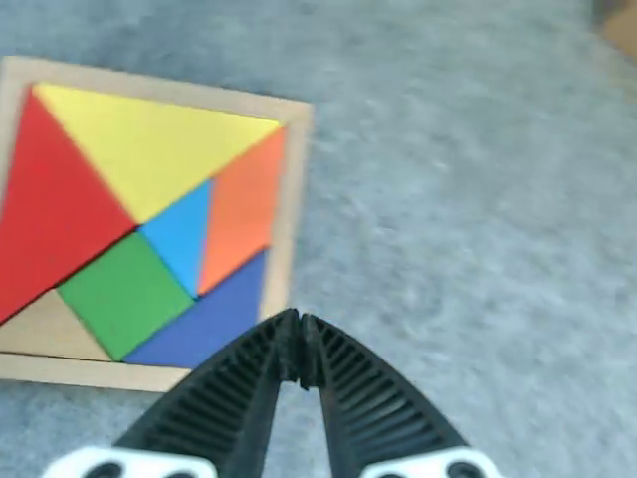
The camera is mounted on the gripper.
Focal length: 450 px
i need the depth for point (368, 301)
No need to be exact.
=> I'd estimate 19 cm.
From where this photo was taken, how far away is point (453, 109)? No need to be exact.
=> Looks like 20 cm.
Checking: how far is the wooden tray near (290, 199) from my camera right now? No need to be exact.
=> Somewhere near 18 cm.
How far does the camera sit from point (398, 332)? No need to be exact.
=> It's roughly 19 cm from the lens.
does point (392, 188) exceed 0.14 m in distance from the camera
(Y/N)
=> Y.
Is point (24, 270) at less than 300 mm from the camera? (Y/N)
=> Y.
